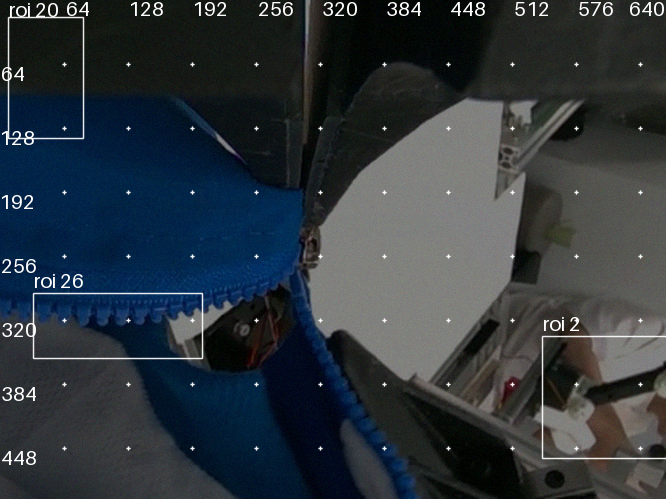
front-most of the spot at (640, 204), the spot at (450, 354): The spot at (450, 354)
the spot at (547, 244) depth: 112.9 inches
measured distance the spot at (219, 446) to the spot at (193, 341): 13.2 inches
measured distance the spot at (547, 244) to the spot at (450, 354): 80.3 inches
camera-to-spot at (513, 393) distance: 56.5 inches
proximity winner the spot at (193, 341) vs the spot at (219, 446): The spot at (219, 446)
